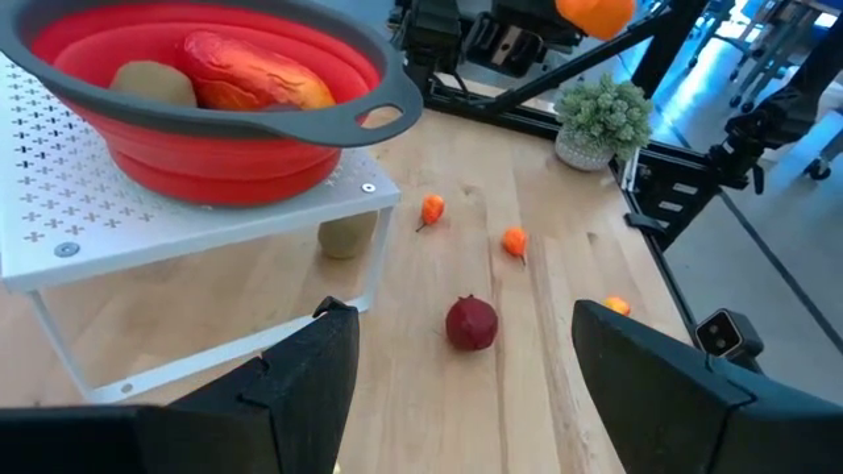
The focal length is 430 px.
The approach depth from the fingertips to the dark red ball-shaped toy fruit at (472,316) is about 227 mm.
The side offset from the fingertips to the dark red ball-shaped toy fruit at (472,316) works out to 30 mm right.
